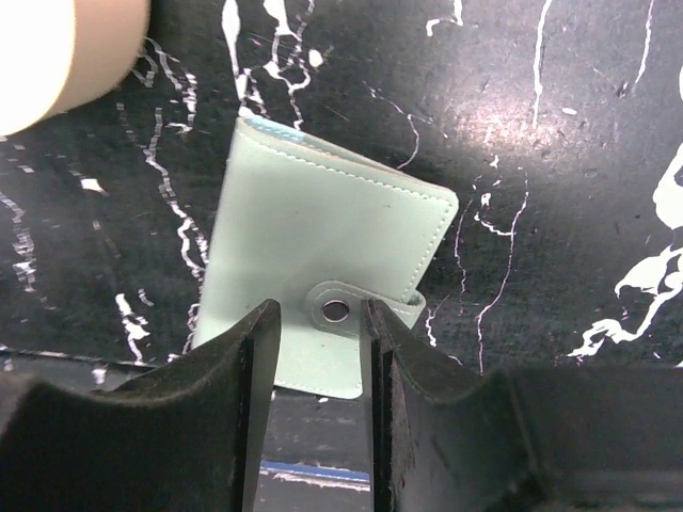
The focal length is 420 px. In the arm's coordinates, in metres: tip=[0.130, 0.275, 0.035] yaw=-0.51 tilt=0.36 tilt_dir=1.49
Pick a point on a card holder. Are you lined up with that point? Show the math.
Card holder: pixel (323, 229)
Where the gripper would land: (320, 304)
Gap right in the image ≈ 0.001 m
Gap up in the image ≈ 0.028 m
Image right, in the arm's axes = (cos(yaw), sin(yaw)) = (cos(-0.51), sin(-0.51)) = (0.873, -0.488)
Image up, in the arm's axes = (-sin(yaw), cos(yaw)) = (0.488, 0.873)
Move = gap right * image right + gap up * image up = 0.001 * (0.873, -0.488) + 0.028 * (0.488, 0.873) = (0.015, 0.024) m
New position = tip + move = (0.130, 0.275) + (0.015, 0.024) = (0.145, 0.299) m
Distance to move = sqrt(0.015^2 + 0.024^2) = 0.028 m
Lined up (within 0.02 m)? 0.028 >= 0.02, so no
